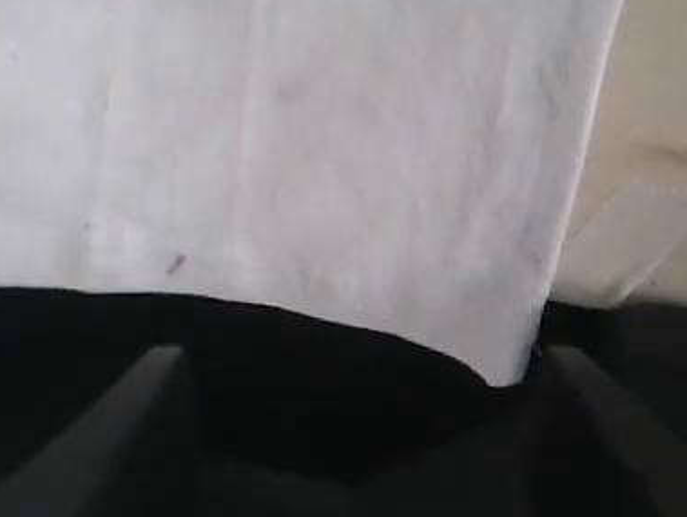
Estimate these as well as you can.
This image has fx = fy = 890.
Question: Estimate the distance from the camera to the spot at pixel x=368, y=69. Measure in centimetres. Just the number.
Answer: 21.5

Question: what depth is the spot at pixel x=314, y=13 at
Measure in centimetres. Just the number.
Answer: 21.2

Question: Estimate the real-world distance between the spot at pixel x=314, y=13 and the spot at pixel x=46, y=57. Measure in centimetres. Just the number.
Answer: 7.8

